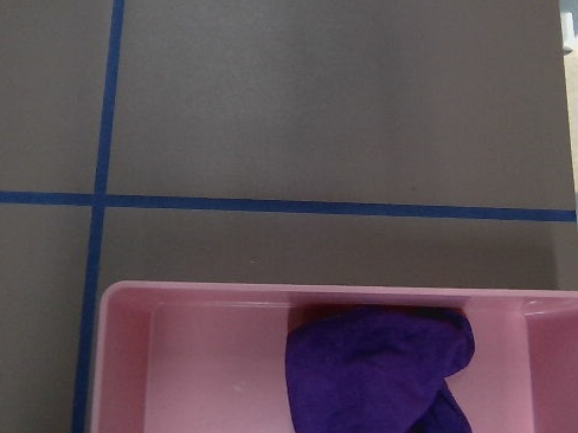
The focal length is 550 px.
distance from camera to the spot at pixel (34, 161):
45.8cm
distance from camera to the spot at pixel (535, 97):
48.6cm
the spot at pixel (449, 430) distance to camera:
40.5cm
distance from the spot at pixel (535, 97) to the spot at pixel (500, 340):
21.7cm
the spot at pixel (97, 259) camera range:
44.6cm
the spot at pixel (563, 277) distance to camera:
45.9cm
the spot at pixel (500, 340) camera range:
44.6cm
